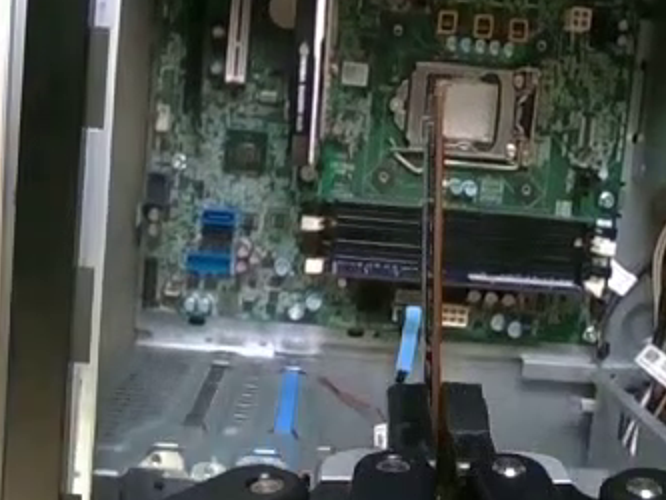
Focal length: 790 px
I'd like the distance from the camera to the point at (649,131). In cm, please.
39.7
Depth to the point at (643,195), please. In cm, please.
41.8
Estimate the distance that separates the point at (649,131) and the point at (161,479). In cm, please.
28.7
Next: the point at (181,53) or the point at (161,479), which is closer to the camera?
point at (161,479)
